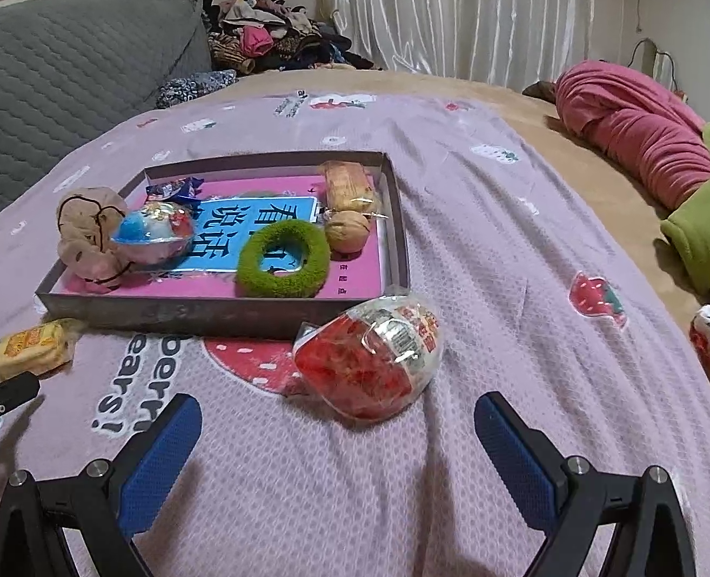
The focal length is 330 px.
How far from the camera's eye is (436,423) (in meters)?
0.151

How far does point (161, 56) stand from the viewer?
2.925 feet

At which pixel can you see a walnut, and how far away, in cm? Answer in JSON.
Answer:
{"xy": [348, 230], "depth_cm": 24.0}

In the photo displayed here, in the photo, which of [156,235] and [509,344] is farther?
[156,235]

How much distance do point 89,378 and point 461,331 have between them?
0.251 m

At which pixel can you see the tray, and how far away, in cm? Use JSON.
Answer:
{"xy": [213, 308], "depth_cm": 18.6}

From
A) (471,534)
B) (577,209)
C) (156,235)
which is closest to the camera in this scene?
(471,534)

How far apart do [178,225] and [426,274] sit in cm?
19.5

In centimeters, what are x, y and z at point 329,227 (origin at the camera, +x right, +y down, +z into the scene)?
(-1.9, -4.5, 24.5)

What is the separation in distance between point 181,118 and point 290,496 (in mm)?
773

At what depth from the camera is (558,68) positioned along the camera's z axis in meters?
1.924

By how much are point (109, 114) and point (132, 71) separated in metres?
0.217

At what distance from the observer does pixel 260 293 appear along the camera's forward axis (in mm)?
205

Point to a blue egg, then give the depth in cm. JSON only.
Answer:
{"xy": [154, 236], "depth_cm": 21.7}

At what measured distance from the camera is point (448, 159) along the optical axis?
398 mm

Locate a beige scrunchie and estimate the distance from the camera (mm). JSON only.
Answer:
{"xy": [86, 236], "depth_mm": 224}

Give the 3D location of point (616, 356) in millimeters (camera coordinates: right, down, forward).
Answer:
(178, 44, 170)

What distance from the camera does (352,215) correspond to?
247 mm

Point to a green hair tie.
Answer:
(283, 259)

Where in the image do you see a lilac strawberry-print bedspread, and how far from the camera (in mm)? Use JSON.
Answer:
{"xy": [478, 257], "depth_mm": 251}

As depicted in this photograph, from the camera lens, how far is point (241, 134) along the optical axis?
0.470m

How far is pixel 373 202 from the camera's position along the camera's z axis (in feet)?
0.888

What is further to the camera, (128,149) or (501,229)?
(128,149)
